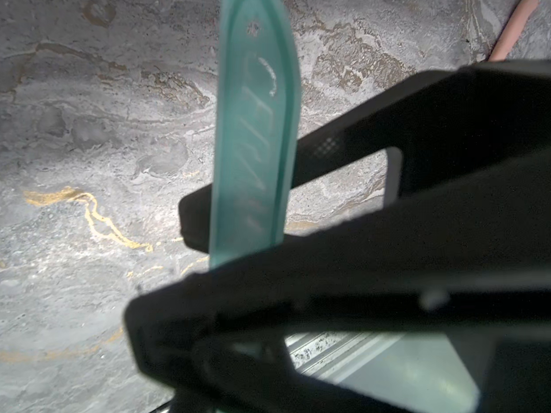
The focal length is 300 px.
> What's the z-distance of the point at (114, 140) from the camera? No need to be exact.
153 mm
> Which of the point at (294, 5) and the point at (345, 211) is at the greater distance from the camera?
the point at (345, 211)
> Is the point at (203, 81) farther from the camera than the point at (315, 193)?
no
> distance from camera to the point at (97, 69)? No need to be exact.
139 mm
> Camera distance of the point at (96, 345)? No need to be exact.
184 mm
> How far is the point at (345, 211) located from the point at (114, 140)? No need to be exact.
195 mm
